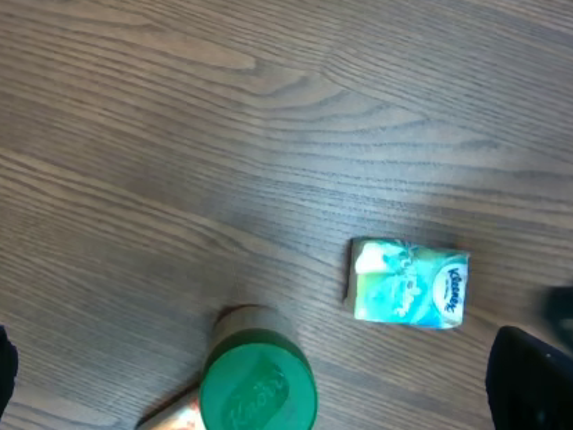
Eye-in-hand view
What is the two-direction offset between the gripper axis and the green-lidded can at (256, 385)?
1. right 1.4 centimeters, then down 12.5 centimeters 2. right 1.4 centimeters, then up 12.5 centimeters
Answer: 1
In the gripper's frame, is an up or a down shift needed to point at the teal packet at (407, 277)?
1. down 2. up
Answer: 1
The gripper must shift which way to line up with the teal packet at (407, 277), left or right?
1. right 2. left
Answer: 1
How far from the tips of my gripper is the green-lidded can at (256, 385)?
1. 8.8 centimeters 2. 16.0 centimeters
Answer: 2
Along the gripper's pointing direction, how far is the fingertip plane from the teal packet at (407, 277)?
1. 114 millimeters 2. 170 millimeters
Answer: 2
